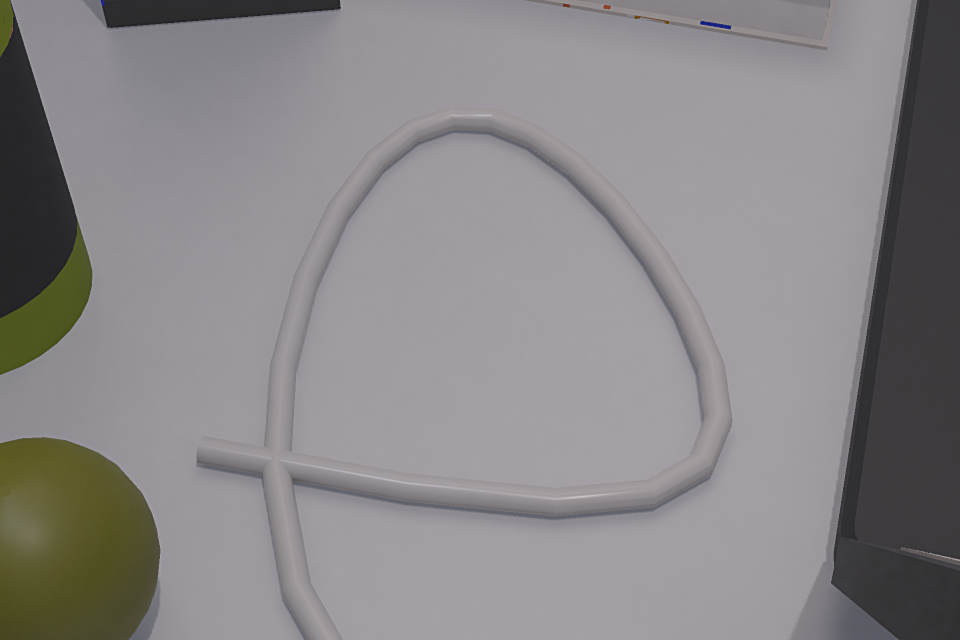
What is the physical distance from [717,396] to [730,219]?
0.05 metres

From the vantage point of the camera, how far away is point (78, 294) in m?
0.31

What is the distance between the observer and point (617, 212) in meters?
0.32

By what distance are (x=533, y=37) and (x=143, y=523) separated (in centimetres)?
16.7

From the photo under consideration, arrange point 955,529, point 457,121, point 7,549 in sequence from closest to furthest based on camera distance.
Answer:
point 7,549
point 955,529
point 457,121

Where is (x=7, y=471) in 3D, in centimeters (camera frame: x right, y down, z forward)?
(-7.3, 2.3, 24.1)

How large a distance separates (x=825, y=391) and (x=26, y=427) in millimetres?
152

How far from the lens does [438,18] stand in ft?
1.22

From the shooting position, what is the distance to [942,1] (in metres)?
0.35

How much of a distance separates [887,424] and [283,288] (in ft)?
0.40

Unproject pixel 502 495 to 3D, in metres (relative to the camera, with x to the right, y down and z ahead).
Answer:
(0.004, 0.031, 0.278)

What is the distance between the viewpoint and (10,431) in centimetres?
29.5

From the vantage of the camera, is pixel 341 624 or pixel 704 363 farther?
pixel 704 363

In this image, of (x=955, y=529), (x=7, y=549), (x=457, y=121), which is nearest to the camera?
(x=7, y=549)

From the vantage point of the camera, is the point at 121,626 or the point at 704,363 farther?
the point at 704,363

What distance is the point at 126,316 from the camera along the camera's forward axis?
313 millimetres

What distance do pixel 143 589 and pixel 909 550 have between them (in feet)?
0.39

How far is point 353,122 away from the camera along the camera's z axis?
34.9 cm

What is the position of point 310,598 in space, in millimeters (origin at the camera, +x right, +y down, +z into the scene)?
(-29, 47, 265)

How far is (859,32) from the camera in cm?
36.6

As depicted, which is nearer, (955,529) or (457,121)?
(955,529)

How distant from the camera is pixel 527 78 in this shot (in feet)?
1.17
